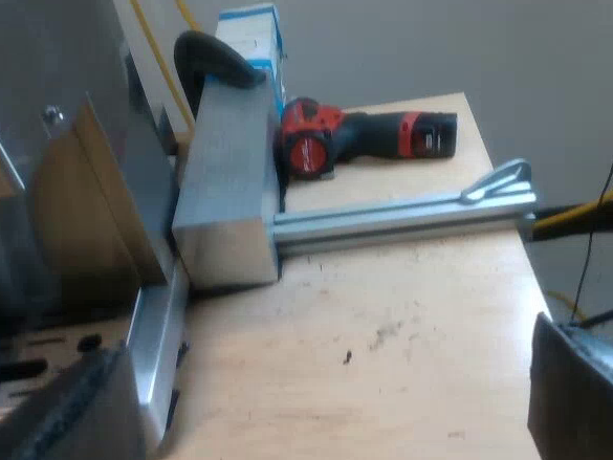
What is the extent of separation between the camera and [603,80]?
1294mm

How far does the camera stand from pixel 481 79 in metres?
1.295

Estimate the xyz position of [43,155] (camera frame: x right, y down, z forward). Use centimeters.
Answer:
(-14.3, -4.0, 35.5)

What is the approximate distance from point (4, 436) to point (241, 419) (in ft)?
1.372

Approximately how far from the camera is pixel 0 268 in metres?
0.510

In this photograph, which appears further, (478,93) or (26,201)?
(478,93)

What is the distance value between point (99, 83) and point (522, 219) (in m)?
0.376

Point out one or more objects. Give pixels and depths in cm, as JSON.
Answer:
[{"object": "red-black drill", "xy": [366, 139], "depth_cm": 70.1}]

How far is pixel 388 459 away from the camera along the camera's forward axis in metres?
0.428

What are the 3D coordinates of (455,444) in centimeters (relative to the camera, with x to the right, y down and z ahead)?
(10.0, 14.5, 42.8)

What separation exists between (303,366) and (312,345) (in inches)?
0.86

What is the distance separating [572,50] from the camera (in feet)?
4.122

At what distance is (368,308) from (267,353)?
0.093 m

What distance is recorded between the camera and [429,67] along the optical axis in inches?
50.34

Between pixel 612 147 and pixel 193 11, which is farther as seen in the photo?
pixel 612 147

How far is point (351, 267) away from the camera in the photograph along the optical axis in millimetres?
582

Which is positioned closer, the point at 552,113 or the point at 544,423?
the point at 544,423

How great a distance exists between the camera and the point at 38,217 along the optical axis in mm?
481
